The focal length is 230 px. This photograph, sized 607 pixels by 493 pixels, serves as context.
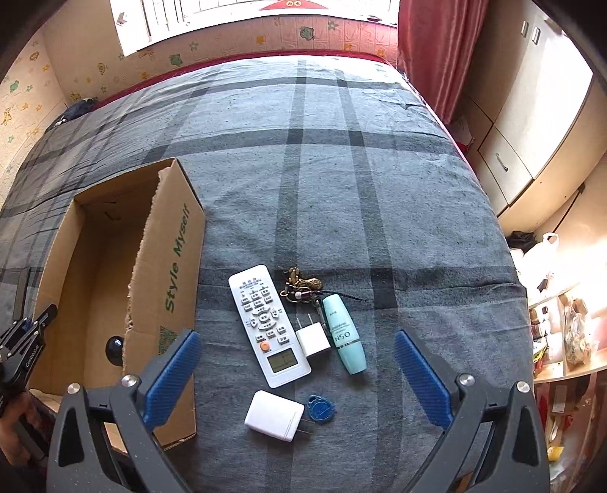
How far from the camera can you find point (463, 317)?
0.767 feet

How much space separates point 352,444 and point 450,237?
29.9 centimetres

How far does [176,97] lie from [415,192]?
72.6 cm

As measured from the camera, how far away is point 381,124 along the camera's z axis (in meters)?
0.415

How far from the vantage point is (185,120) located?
45.1 centimetres

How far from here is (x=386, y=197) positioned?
0.324 metres

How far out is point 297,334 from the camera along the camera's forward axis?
0.230m

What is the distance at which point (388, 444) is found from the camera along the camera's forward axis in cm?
18.2

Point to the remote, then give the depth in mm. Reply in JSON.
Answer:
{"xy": [268, 322], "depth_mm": 238}

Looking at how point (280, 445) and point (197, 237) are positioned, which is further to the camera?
point (197, 237)

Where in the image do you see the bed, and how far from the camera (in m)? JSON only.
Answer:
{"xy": [342, 171], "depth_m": 0.348}

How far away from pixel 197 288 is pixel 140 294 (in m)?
0.113

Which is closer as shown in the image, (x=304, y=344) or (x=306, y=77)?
(x=304, y=344)

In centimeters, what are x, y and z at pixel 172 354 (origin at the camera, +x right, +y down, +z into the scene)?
(-5.4, 3.9, 8.4)

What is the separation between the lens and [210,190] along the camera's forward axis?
34.0cm

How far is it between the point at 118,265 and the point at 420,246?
448 millimetres

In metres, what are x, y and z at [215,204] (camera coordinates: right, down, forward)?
(-0.124, -0.087, 0.323)

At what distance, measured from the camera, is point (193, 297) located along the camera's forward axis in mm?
253

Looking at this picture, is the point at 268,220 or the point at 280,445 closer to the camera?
the point at 280,445
